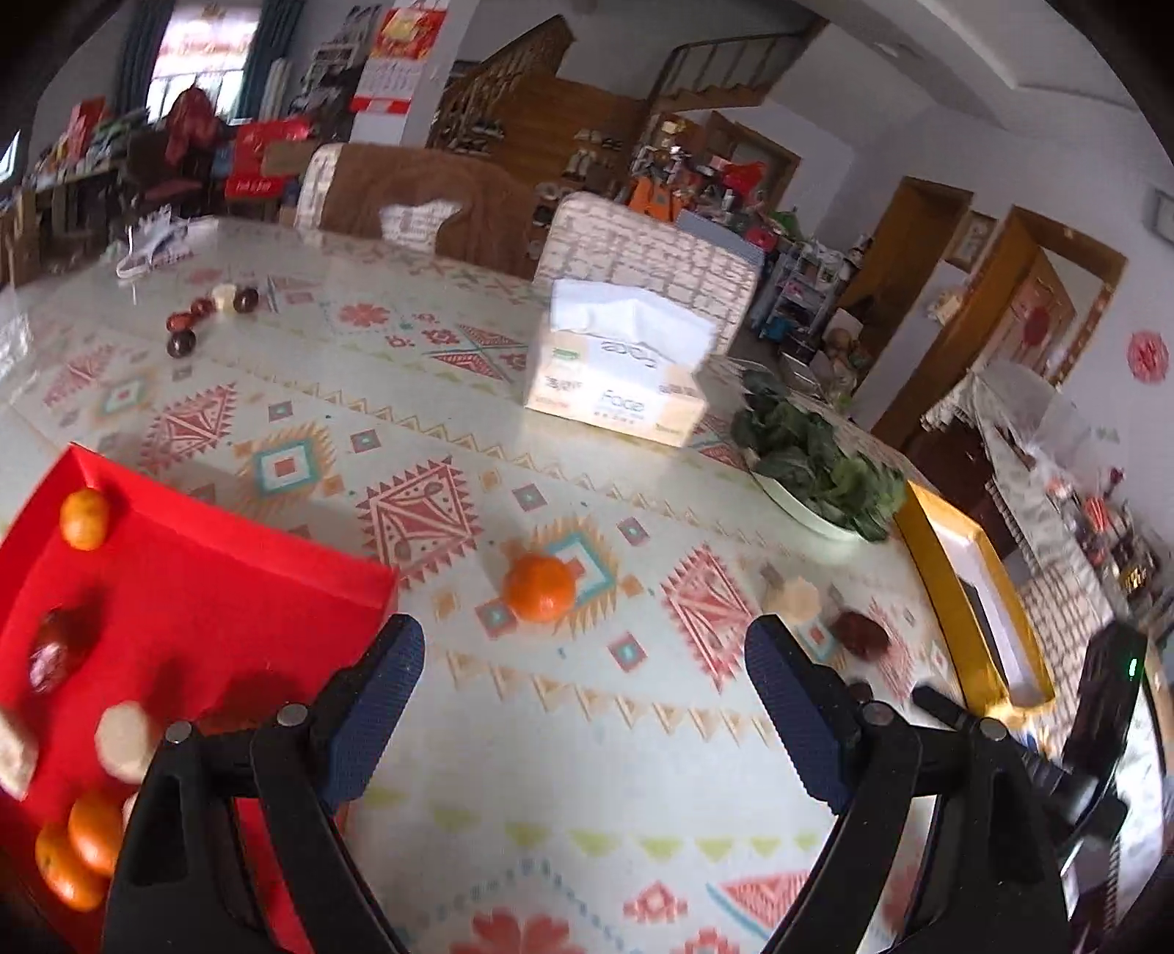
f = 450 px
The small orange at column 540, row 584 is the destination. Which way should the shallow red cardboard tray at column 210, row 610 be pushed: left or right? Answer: right
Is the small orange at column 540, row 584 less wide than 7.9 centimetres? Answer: yes
